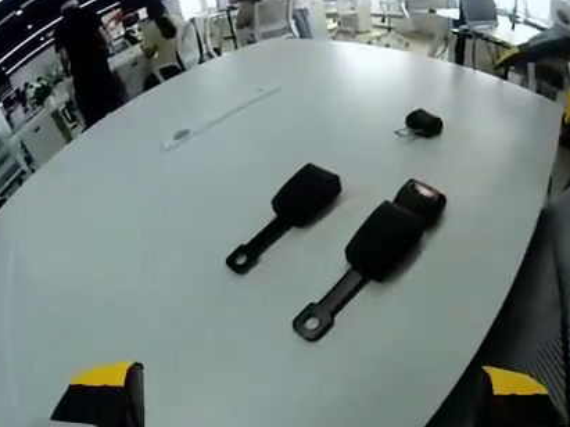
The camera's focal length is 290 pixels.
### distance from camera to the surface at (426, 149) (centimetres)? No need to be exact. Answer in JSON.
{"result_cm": 37}

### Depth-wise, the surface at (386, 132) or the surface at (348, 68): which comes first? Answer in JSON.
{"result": "surface at (386, 132)"}

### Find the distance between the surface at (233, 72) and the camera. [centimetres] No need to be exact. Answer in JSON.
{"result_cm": 73}

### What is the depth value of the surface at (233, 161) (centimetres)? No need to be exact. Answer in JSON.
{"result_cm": 42}

